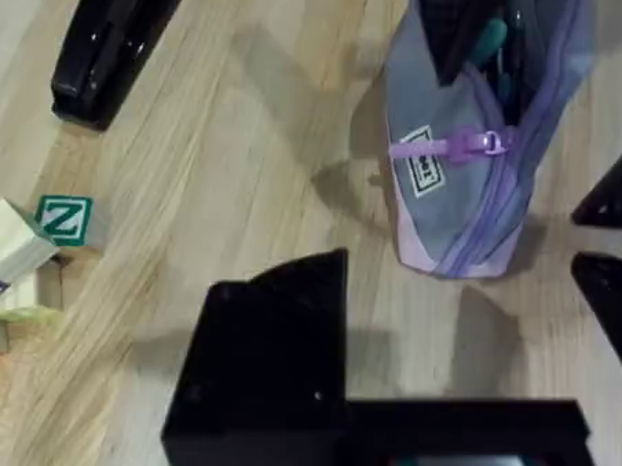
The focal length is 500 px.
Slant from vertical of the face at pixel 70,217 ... 89°
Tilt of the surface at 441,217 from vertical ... 33°
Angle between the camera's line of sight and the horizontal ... 73°
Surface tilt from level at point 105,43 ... 84°
